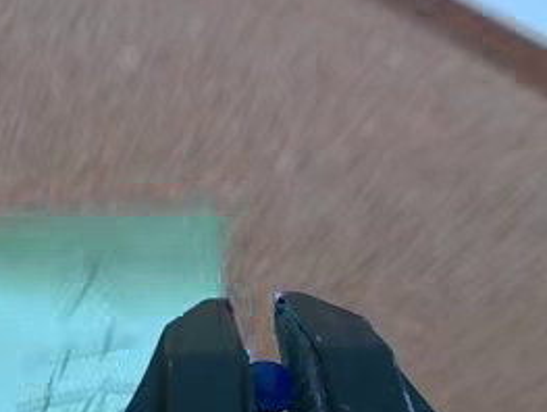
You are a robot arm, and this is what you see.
In this photo, of the pale green square paper note at (61, 404) and the spot at pixel (200, 323), the one closer to the camera is the spot at pixel (200, 323).
Measured from the camera, the spot at pixel (506, 346) is 16.4cm away.
Seen from the camera, the spot at pixel (381, 148) lies at a depth of 20.2cm.
Looking through the camera, the spot at pixel (173, 80) is about 20.9cm away.
In this image, the depth of the spot at pixel (84, 277) is roughly 15.9cm.
From the lens, the spot at pixel (105, 130) is about 19.2cm away.
